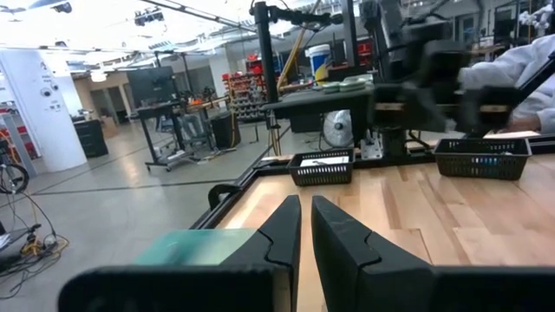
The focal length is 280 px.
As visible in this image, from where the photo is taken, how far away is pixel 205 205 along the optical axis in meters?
2.72

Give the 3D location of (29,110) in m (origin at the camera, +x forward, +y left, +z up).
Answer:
(4.148, 3.735, 0.720)

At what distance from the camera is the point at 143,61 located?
5017 millimetres

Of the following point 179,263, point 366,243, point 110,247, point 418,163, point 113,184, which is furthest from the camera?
point 113,184

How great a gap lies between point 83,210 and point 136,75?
66.17 inches

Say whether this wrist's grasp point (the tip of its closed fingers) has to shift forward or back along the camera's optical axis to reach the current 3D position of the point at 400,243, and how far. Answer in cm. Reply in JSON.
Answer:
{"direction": "forward", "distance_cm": 28.8}

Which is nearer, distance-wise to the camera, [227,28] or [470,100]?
[470,100]

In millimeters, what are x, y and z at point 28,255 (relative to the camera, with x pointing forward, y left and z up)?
(2358, 2136, -820)

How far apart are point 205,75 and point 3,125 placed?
3.04m

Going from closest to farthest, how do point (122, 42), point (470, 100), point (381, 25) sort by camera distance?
point (470, 100) < point (381, 25) < point (122, 42)

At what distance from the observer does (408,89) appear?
38.8 cm

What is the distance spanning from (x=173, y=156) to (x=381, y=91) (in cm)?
406.8

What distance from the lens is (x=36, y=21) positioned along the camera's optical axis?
4208mm

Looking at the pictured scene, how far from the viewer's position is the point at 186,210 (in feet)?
8.78

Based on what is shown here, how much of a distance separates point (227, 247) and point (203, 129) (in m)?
4.25

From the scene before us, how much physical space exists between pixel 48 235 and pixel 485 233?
339.4 centimetres

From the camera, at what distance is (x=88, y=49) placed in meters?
4.63

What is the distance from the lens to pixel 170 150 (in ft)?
14.06

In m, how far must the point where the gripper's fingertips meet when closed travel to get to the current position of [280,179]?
0.61

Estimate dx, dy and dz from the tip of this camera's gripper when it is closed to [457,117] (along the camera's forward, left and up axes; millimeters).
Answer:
(265, -228, 75)

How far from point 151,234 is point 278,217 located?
2.59 metres

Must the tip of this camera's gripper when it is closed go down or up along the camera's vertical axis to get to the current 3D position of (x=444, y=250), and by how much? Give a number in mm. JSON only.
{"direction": "down", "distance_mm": 102}

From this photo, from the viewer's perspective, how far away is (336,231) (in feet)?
0.24

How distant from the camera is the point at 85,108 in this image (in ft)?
16.65

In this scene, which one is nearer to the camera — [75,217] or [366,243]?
[366,243]

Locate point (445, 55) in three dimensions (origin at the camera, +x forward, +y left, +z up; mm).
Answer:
(379, -225, 141)

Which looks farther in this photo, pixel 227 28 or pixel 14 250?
pixel 227 28
